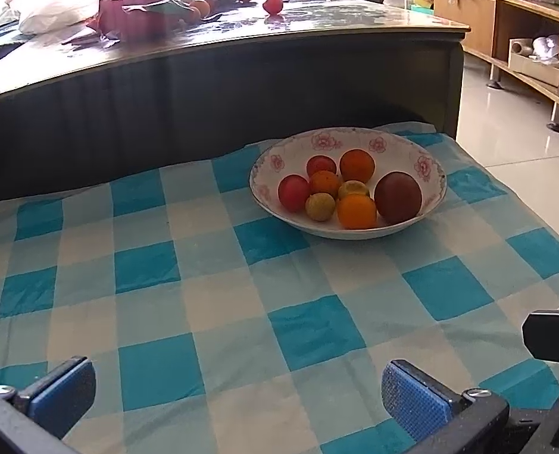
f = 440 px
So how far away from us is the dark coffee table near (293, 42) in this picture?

Approx. 42 centimeters

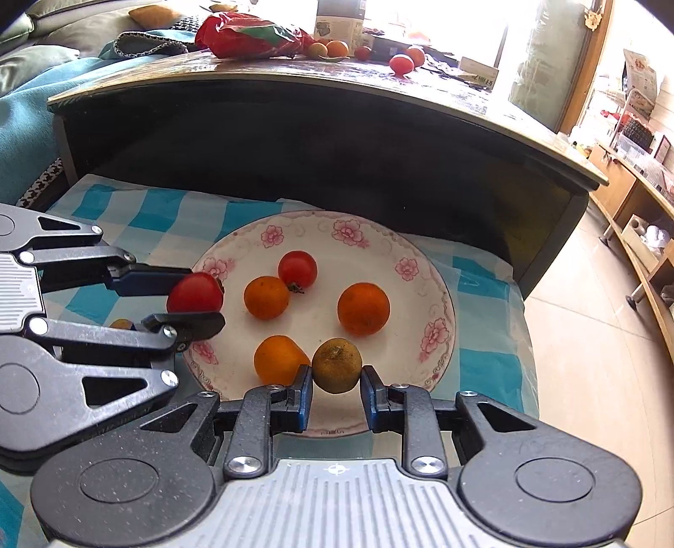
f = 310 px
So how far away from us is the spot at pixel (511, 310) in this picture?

Approx. 24 centimeters

